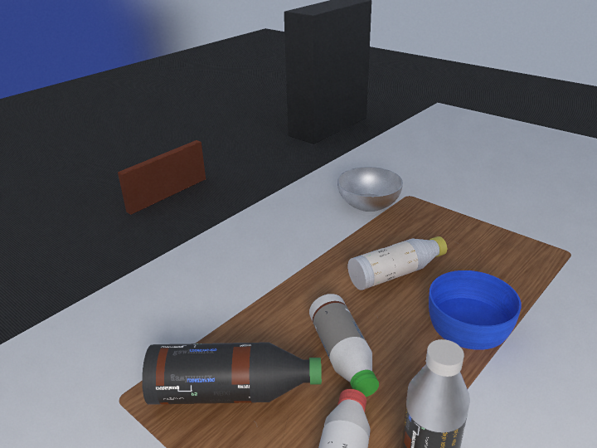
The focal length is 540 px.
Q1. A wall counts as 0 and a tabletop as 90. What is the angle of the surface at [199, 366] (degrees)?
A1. 60

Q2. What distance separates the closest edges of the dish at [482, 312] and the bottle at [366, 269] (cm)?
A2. 5.7

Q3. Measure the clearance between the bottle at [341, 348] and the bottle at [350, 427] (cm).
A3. 1.0

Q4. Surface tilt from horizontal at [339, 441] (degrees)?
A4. 5

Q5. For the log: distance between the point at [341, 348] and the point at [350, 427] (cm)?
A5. 11.2

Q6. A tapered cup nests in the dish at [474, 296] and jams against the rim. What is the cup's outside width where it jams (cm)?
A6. 11.1

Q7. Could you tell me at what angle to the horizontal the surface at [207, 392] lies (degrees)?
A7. 81

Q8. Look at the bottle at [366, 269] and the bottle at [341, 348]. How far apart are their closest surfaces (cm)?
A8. 5.8

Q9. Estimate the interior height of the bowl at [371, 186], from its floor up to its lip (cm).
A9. 4.4

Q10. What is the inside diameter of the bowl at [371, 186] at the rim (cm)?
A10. 11.4

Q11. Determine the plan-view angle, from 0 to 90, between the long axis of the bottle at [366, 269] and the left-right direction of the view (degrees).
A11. 27

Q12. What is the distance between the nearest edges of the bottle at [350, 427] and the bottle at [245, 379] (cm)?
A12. 2.5

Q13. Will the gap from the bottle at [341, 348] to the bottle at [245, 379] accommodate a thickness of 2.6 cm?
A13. nope

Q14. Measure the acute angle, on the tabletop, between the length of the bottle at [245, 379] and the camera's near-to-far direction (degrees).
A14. 89

